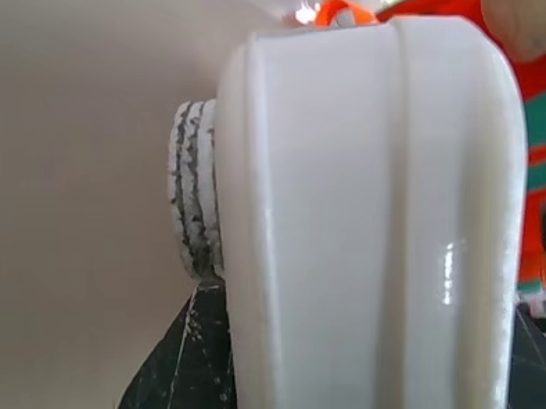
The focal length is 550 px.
(1) In this picture, how far from the camera is the box @ column 373, row 286?
Options: 2.8 centimeters | 5.7 centimeters
Solution: 5.7 centimeters
(2) Is the spot at pixel column 211, row 192 at a shallower depth than the spot at pixel column 445, row 6?
Options: Yes | No
Solution: Yes
(3) I want to know how far the spot at pixel column 302, row 70 is from the camera.
Options: 4.3 centimeters | 6.2 centimeters
Solution: 6.2 centimeters
(4) How far off is the spot at pixel column 320, row 258 from whoever took this picture?
Options: 3.7 centimeters | 5.7 centimeters
Solution: 5.7 centimeters
(5) how far apart the box @ column 373, row 286 and the spot at pixel column 302, row 70
Solution: 2.5 centimeters
(6) need distance the spot at pixel column 320, row 258 to the spot at pixel column 207, row 158
Options: 1.2 centimeters | 2.2 centimeters
Solution: 2.2 centimeters
(7) Give me the range from the camera to the spot at pixel column 300, row 82.
Options: 6.1 centimeters | 12.8 centimeters
Solution: 6.1 centimeters
(8) What's the distance between the spot at pixel column 247, row 366 and the spot at pixel column 300, row 82?
Options: 0.3 centimeters | 3.2 centimeters | 1.5 centimeters | 0.7 centimeters
Solution: 3.2 centimeters
